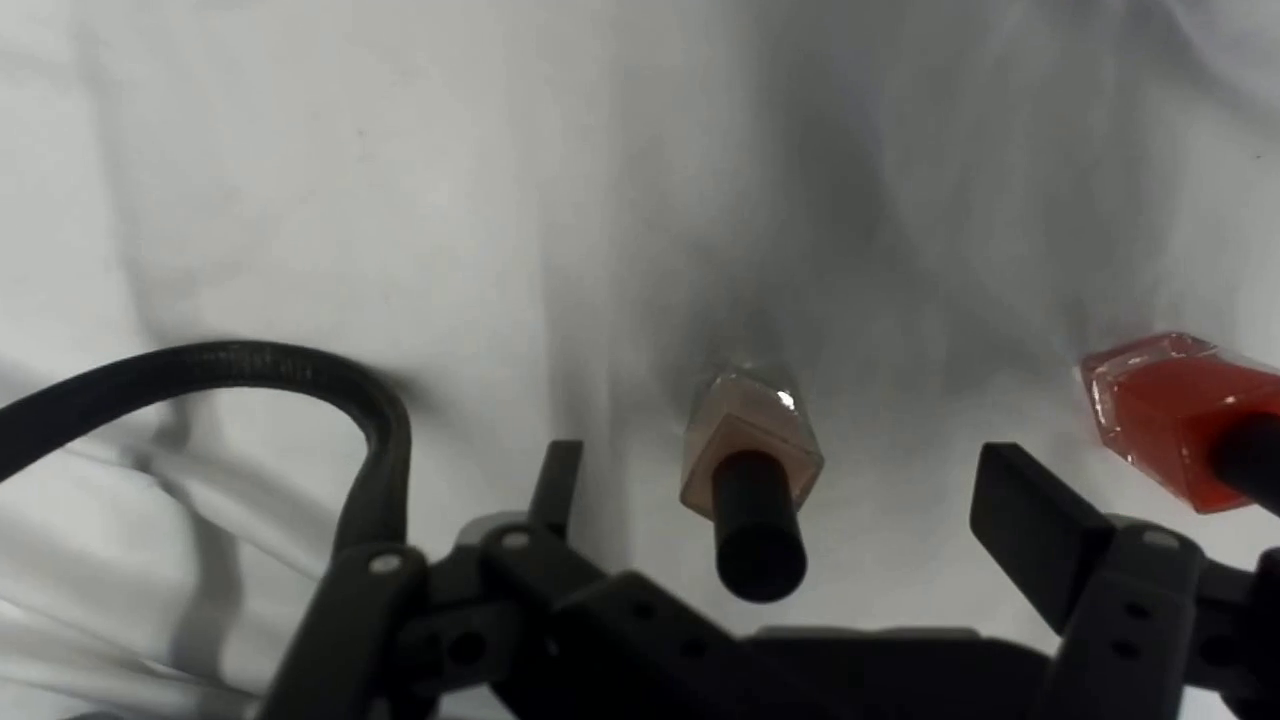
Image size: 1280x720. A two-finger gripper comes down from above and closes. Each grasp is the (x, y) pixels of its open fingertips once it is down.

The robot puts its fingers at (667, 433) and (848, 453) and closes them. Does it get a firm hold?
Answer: Yes

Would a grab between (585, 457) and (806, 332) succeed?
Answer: No

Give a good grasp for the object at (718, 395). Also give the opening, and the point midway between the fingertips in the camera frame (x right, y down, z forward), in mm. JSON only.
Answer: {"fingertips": [[668, 501], [839, 486]], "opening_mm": 39, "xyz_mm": [25, 30, 169]}

